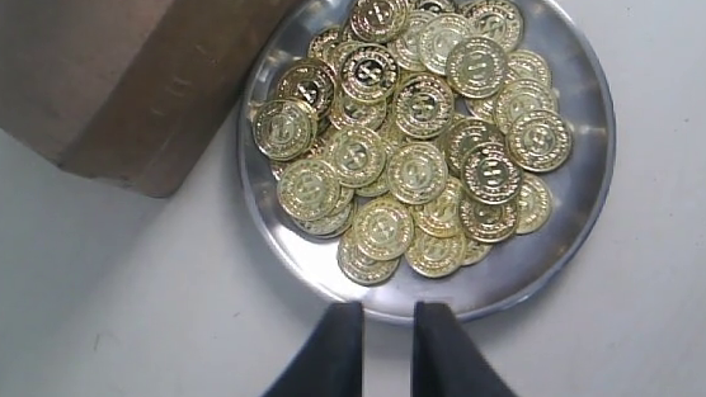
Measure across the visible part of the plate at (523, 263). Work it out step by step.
Real size ≈ 20.3 cm
Edge pixels: (238, 155), (613, 125)
Apparent size = √((613 − 238)² + (155 − 125)²) = 376 px
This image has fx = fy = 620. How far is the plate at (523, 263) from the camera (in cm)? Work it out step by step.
Depth = focal length × real size / apparent size = 620 × 20.3 / 376 = 33.5 cm
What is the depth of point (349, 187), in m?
0.343
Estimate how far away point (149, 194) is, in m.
0.338
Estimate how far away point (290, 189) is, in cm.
34.4
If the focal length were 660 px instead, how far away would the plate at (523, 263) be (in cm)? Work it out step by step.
Depth = focal length × real size / apparent size = 660 × 20.3 / 376 = 35.6 cm
